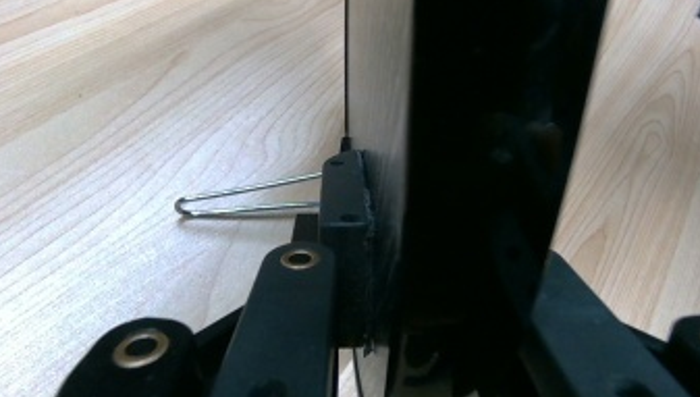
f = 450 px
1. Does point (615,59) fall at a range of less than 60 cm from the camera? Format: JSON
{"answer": true}
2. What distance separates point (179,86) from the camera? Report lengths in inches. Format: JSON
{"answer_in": 9.1}
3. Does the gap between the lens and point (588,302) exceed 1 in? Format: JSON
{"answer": true}
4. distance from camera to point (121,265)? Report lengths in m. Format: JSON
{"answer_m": 0.178}
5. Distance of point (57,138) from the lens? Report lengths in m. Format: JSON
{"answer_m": 0.201}
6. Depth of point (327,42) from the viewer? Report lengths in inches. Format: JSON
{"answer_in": 10.8}
